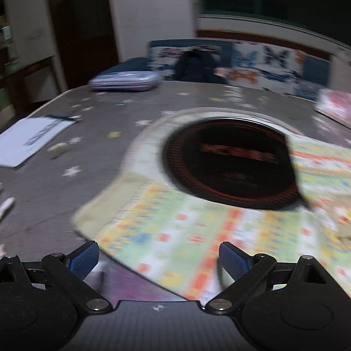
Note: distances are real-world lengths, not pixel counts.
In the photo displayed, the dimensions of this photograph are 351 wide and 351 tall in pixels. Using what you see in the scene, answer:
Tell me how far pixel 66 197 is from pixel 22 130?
34.3 centimetres

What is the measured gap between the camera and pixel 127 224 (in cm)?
19.5

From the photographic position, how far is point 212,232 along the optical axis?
0.194 metres

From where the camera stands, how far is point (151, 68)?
1.628 meters

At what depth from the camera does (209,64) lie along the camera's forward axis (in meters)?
1.278

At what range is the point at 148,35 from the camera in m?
1.710

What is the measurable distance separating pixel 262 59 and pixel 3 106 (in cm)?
381.2

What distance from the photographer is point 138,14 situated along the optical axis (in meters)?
1.571

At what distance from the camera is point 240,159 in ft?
0.942

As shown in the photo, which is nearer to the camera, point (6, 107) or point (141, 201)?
point (141, 201)

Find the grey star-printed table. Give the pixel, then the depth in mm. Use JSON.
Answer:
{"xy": [50, 174], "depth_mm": 277}

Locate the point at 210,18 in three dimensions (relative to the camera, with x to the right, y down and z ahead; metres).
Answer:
(0.437, -1.795, 1.885)

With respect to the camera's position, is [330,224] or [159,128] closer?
[330,224]

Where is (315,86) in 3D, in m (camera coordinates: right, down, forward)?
(1.243, -0.811, 1.438)

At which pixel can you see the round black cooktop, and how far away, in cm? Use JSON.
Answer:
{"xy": [229, 163], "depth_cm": 28.1}

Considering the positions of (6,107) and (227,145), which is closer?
(227,145)

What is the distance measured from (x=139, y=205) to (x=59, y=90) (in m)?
2.773

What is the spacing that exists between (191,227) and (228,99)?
360 mm

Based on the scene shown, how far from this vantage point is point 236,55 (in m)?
1.502
